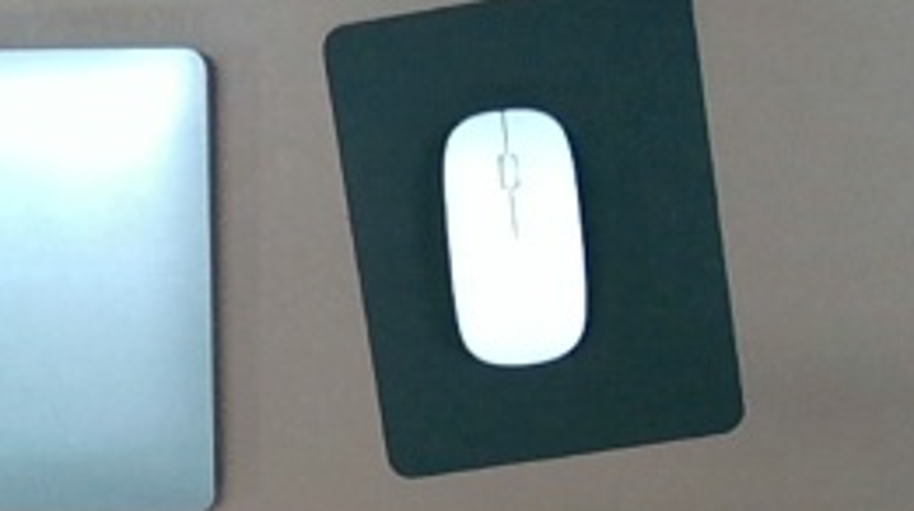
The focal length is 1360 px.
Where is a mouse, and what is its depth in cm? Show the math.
Position in the image: (513, 169)
Opposite edges: (501, 108), (528, 366)
Span in pixels = √((528 - 501)² + (366 - 108)²) = 259 px
Actual span ≈ 11.5 cm
Distance from the camera = focal length · actual span / span in pixels = 1360 · 11.5 / 259 = 60.4 cm
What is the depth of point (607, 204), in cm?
61.2
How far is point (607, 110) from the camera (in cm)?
60.7
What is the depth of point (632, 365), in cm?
62.1
